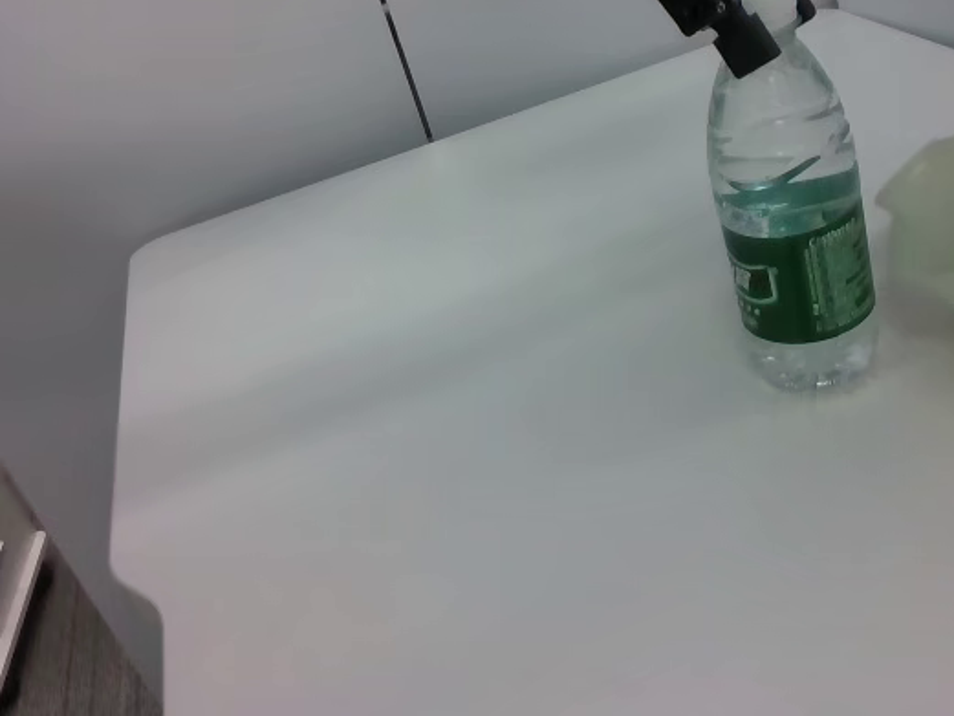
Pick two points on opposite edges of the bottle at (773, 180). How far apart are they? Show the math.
True size ≈ 5.8 cm
Endpoints: (714, 191), (855, 167)
Size in pixels = sqrt((855 - 714)^2 + (191 - 167)^2) = 143 px
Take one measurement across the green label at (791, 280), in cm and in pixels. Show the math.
True size ≈ 5.8 cm
Endpoints: (736, 292), (869, 265)
Size in pixels = sqrt((869 - 736)^2 + (292 - 265)^2) = 136 px
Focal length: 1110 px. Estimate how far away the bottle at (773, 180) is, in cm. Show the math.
Distance = focal length * true size / size in pixels = 1110 * 5.8 / 143 = 45.0 cm
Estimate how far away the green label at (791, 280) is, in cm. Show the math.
Distance = focal length * true size / size in pixels = 1110 * 5.8 / 136 = 47.3 cm
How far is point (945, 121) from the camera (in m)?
0.700
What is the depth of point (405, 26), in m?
0.856
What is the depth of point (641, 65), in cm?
93.5
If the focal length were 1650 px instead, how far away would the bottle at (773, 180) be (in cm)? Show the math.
Distance = focal length * true size / size in pixels = 1650 * 5.8 / 143 = 66.9 cm
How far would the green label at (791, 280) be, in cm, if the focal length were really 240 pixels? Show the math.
Distance = focal length * true size / size in pixels = 240 * 5.8 / 136 = 10.2 cm
